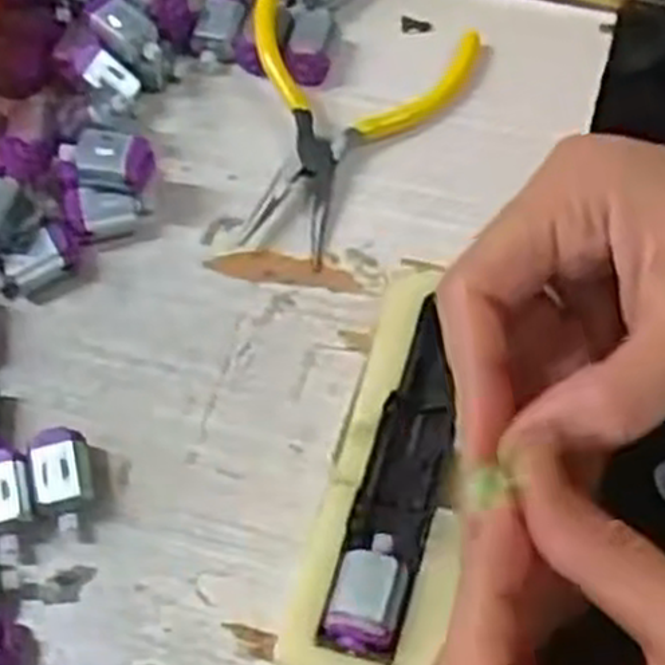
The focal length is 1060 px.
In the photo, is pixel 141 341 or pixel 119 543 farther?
pixel 141 341

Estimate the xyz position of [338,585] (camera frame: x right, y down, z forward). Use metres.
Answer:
(0.002, 0.072, 0.296)

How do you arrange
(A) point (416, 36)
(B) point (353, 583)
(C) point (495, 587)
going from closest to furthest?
1. (C) point (495, 587)
2. (B) point (353, 583)
3. (A) point (416, 36)

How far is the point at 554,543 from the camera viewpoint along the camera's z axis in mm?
224

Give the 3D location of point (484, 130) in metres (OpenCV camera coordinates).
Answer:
(0.059, -0.077, 0.419)

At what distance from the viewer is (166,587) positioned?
330mm

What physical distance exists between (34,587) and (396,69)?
0.246 m

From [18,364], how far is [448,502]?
0.535 ft

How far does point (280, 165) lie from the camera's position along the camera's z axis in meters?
0.406

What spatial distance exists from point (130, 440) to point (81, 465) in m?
0.023

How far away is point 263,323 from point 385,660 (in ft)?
0.442

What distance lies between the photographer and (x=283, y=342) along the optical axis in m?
0.374

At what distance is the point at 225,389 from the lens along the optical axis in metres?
0.366

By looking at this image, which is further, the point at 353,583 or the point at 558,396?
the point at 353,583

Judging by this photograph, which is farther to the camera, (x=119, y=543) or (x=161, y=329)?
(x=161, y=329)

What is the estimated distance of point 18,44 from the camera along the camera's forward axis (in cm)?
44.4

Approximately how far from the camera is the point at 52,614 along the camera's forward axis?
0.328 metres

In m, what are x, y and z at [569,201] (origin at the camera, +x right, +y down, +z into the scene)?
(0.055, -0.030, 0.253)

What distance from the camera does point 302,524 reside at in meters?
0.340

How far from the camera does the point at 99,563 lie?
33.6 cm

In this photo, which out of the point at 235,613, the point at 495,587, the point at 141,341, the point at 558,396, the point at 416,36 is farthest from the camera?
the point at 416,36

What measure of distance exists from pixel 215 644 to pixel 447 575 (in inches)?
3.02

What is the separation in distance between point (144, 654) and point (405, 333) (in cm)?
13.0
